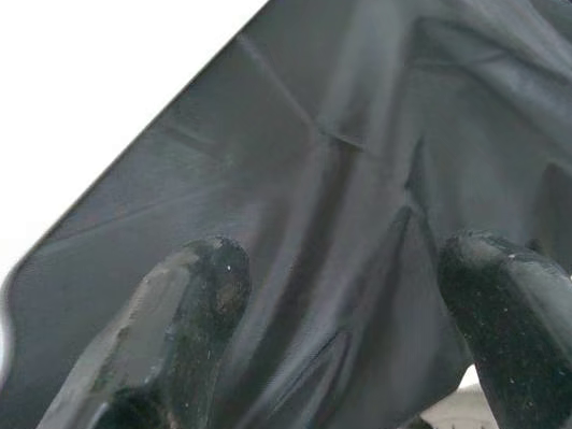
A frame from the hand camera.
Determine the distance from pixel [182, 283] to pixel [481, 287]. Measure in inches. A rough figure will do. about 2 in
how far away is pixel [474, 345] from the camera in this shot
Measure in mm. about 84 mm
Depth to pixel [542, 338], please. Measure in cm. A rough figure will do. about 6 cm
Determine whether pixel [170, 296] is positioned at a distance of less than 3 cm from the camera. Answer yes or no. no
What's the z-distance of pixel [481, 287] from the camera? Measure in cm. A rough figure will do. about 8 cm
